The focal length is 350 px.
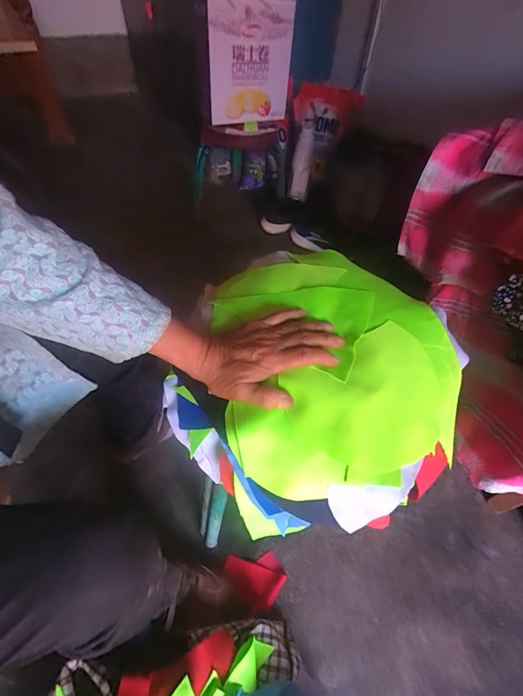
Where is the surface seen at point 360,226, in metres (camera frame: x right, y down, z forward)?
(0.319, -0.394, 1.114)

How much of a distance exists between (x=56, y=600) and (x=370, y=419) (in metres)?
0.304

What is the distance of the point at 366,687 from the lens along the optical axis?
1.851 feet

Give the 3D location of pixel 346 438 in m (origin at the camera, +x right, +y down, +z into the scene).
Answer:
(0.082, 0.088, 0.335)

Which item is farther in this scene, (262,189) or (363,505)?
(262,189)

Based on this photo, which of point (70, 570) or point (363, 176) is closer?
point (70, 570)

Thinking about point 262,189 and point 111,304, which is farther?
point 262,189

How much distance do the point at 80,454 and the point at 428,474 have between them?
2.363 ft

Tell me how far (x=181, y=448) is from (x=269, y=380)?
46.5 centimetres

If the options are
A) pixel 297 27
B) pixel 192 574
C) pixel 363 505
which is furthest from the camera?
pixel 297 27

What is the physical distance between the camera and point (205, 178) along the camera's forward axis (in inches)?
55.04

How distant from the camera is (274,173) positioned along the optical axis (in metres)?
1.196

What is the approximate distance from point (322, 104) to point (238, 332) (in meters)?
0.987

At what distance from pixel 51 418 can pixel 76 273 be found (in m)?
0.241

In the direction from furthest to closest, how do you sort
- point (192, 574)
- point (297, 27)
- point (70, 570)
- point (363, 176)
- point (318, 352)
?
point (297, 27), point (363, 176), point (192, 574), point (318, 352), point (70, 570)

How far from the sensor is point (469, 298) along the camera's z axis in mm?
593

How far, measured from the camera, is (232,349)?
0.377 metres

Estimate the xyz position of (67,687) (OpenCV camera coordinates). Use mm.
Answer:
(-260, 456, 463)

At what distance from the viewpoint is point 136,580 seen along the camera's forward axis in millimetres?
293

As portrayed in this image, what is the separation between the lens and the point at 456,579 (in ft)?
2.141

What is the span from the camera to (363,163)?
987 mm

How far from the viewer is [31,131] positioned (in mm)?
1552

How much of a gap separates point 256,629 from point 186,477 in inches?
11.73
